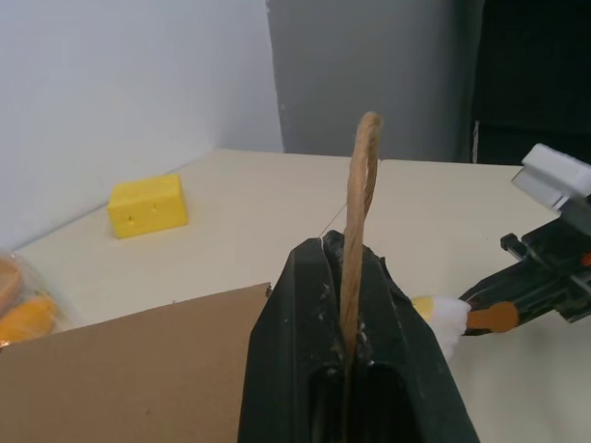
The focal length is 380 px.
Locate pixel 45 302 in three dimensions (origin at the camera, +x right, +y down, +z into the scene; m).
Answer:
(-0.249, 0.081, 0.376)

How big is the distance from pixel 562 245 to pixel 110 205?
0.525 metres

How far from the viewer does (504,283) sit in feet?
0.753

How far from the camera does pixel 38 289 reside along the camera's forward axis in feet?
1.282

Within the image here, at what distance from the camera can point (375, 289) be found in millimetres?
67

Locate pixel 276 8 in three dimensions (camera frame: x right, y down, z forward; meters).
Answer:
(-0.050, -0.549, 0.969)

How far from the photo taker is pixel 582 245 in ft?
0.647

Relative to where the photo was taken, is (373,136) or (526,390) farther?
(526,390)

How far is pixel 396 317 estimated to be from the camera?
0.207 ft

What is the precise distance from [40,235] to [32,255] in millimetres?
68

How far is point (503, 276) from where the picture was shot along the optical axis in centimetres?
23.3

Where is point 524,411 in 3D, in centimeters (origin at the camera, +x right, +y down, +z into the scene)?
(14.2, 11.8, 23.2)

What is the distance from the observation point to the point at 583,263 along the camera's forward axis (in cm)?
20.2

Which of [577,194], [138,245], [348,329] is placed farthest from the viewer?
[138,245]

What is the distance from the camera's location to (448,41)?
0.907m

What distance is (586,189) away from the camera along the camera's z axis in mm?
180

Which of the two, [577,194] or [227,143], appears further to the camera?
[227,143]

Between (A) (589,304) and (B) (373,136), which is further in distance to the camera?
(A) (589,304)

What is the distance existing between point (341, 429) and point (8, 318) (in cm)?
38.6

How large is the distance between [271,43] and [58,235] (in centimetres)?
74.2

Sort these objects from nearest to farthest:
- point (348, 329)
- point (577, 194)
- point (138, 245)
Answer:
point (348, 329)
point (577, 194)
point (138, 245)

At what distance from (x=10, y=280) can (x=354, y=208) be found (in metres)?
0.415
